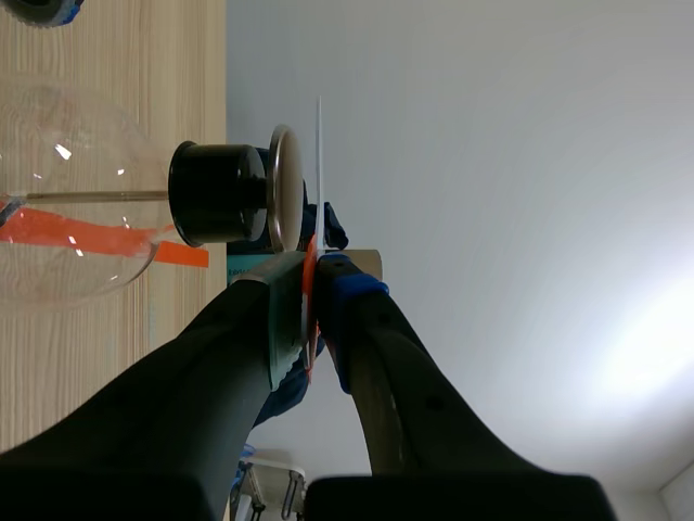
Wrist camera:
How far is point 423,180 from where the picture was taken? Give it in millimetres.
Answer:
1058 millimetres
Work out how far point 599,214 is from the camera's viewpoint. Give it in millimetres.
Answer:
1101 millimetres
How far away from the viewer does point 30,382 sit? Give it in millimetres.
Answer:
222 millimetres
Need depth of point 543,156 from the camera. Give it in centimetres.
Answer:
101.6 centimetres
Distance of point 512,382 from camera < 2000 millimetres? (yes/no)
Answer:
yes
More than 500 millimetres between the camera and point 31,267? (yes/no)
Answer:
no
